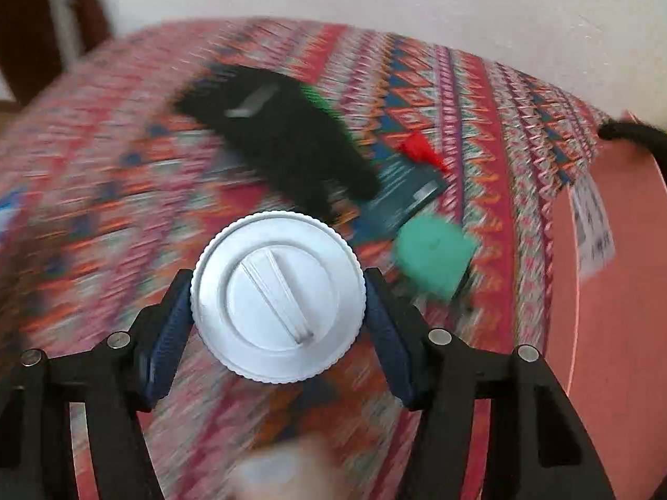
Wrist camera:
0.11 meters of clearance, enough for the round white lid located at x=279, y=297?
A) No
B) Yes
B
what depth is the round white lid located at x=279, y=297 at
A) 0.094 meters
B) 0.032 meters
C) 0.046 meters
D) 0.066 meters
A
